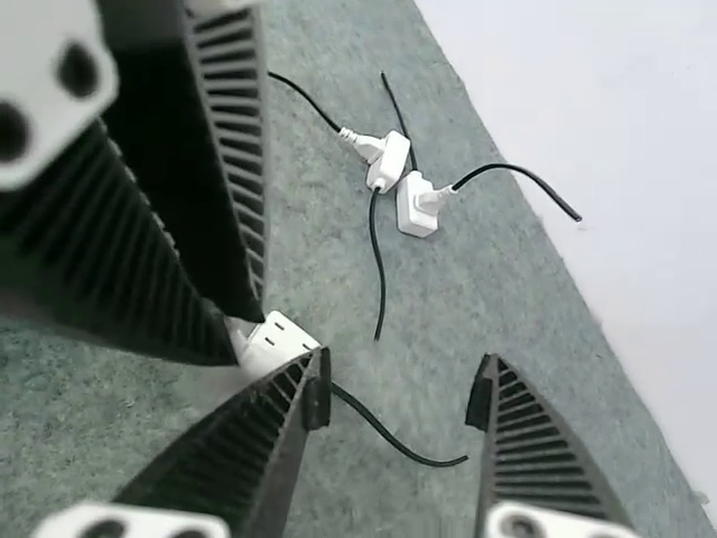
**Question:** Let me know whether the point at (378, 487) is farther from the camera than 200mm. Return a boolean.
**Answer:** true

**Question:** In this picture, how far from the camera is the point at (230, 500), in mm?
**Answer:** Depth: 80mm.

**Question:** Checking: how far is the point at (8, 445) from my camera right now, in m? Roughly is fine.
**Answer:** Its depth is about 0.23m.

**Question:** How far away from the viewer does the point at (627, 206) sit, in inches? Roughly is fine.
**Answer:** Around 19in.

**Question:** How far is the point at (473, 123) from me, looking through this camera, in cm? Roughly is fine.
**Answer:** Depth: 52cm.

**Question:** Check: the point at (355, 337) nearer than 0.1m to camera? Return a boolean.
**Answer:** false

